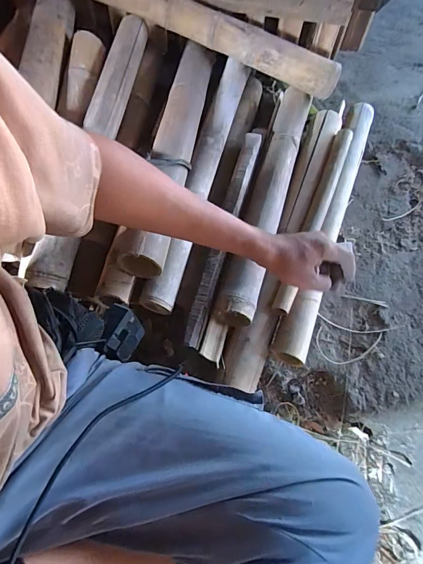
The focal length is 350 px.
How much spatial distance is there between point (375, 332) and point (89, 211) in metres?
0.598

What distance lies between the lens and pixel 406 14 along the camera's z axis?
3.613 ft

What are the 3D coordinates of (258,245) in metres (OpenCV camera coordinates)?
(0.060, -0.046, 0.444)

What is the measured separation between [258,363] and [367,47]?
98.5cm

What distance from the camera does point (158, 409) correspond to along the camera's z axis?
0.407 meters

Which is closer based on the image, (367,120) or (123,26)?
(123,26)

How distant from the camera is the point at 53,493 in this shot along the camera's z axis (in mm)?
359

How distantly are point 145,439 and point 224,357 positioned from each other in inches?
8.97

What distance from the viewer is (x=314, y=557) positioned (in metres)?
0.352

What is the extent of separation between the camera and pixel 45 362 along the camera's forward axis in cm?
38.0

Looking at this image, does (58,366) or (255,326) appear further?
(255,326)

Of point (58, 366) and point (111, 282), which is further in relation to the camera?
point (111, 282)

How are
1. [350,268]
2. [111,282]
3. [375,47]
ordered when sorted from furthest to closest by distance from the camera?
1. [375,47]
2. [111,282]
3. [350,268]

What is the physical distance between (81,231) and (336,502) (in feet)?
1.267

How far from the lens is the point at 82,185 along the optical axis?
304mm

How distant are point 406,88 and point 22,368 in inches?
44.90

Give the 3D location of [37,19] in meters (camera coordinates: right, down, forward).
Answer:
(-0.330, -0.498, 0.664)

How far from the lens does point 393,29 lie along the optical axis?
1.064 meters

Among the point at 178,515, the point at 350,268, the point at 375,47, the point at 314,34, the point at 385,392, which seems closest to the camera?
the point at 178,515

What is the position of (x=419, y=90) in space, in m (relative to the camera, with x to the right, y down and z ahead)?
(0.582, -0.535, 0.979)

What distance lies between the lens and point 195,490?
1.215 ft

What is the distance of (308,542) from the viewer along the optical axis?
0.355 meters

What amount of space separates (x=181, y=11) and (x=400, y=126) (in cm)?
60.7
